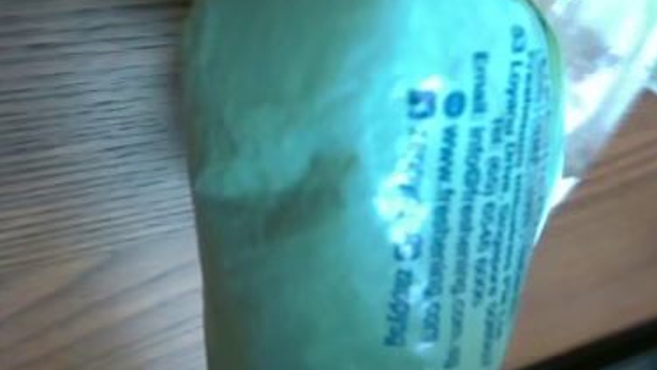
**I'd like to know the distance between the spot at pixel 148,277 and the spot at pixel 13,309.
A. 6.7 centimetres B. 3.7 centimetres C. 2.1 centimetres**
B. 3.7 centimetres

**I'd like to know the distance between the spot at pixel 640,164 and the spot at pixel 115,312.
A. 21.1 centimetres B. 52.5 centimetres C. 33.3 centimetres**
A. 21.1 centimetres

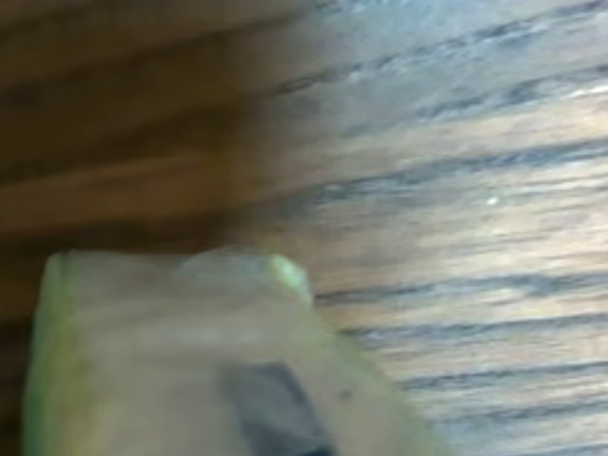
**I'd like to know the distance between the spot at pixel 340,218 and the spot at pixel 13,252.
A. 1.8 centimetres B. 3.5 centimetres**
B. 3.5 centimetres

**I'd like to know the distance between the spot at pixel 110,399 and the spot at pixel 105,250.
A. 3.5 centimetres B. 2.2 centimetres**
B. 2.2 centimetres

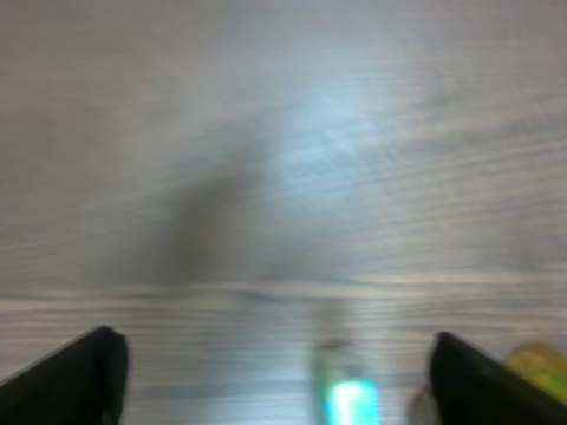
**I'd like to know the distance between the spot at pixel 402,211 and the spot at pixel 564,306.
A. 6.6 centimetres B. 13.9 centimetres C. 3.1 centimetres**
B. 13.9 centimetres

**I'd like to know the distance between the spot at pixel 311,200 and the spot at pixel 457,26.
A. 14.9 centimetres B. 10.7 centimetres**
A. 14.9 centimetres

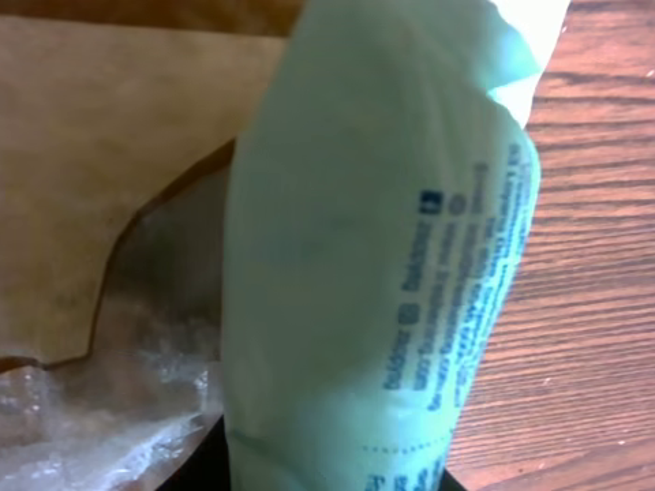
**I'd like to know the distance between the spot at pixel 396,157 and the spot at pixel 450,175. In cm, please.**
0.8 centimetres

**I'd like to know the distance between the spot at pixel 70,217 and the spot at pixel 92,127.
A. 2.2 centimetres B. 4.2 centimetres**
A. 2.2 centimetres

